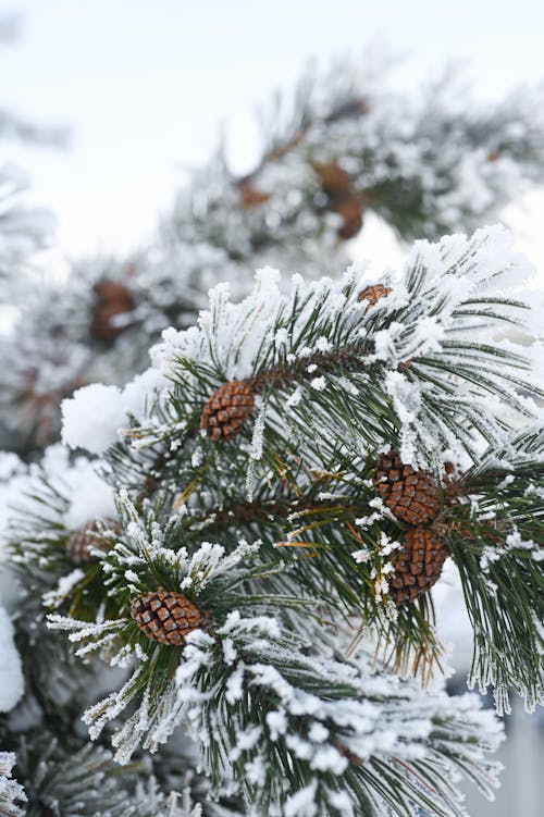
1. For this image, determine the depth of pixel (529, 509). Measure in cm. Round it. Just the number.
59
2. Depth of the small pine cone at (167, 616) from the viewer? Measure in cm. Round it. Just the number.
59
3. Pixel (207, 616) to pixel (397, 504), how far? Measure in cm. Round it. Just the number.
13
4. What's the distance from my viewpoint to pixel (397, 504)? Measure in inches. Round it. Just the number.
24
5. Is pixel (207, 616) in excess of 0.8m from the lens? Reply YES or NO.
NO
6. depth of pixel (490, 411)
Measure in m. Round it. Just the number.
0.59
